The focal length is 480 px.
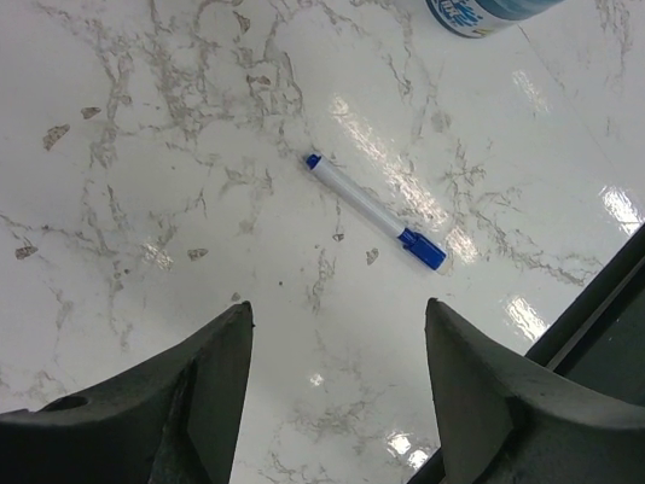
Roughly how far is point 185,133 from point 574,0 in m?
0.26

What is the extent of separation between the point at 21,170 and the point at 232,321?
185mm

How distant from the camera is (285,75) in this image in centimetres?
26.6

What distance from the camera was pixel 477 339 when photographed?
106mm

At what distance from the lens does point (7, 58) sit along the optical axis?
0.23 m

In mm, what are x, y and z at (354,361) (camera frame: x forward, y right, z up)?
(304, 21, -77)

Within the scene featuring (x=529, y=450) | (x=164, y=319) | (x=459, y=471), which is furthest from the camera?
(x=164, y=319)

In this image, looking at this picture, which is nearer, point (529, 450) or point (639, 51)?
point (529, 450)

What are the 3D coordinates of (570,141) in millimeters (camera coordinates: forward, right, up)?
(315, 169, 68)

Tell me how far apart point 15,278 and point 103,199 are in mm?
61

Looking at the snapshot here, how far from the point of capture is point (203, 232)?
269 mm

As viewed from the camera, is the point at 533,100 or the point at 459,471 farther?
the point at 533,100

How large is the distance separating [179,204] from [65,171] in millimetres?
58

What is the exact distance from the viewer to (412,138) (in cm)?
28.9

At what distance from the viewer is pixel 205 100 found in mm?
259

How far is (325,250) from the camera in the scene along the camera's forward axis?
28.7 cm

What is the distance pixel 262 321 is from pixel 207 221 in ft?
0.22

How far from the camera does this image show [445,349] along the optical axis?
116 millimetres

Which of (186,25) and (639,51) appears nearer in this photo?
(186,25)

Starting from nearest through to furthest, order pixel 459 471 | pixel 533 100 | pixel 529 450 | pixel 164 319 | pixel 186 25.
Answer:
pixel 529 450 → pixel 459 471 → pixel 186 25 → pixel 164 319 → pixel 533 100

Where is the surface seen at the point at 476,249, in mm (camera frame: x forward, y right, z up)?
(311, 103, -5)

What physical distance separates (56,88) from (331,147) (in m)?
0.14

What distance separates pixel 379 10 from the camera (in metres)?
0.27
